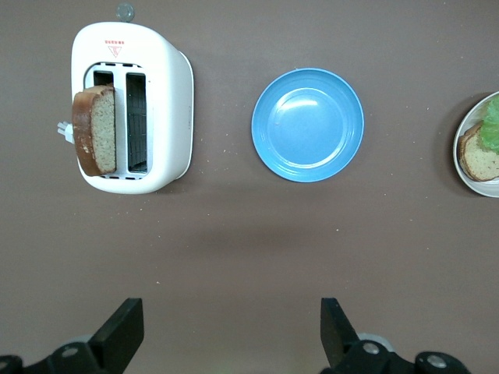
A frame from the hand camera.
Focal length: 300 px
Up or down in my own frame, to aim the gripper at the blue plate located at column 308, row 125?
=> The gripper should go up.
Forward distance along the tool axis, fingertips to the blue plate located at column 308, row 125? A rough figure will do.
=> Roughly 396mm.
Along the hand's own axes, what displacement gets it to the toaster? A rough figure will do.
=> It needs 97mm left, 149mm up and 254mm forward.
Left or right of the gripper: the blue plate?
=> Right, that's it.
